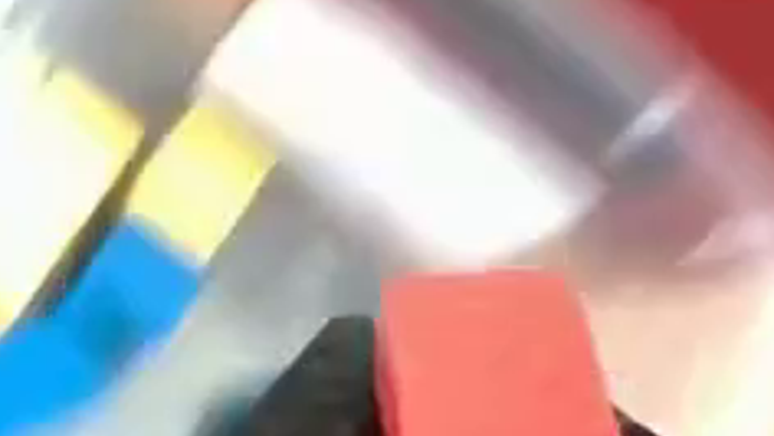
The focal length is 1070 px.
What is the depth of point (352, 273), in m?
0.373
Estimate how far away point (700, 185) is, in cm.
26.6
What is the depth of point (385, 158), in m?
0.320
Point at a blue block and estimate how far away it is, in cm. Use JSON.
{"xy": [119, 309], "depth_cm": 30.3}
